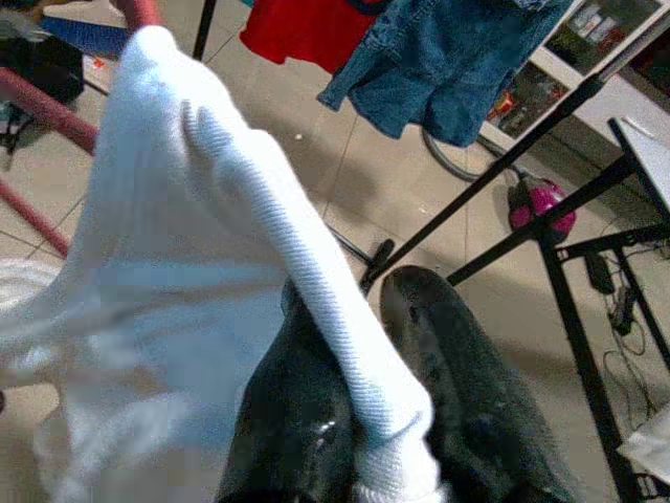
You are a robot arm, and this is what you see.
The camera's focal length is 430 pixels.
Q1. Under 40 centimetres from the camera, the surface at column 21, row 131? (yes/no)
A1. No.

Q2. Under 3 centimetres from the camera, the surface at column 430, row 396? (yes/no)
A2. No.

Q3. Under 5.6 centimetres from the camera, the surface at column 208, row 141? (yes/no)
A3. No.

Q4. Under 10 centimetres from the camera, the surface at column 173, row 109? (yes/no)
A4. Yes.

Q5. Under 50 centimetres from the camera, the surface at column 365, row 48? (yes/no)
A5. No.

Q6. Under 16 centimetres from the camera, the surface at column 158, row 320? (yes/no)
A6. Yes.

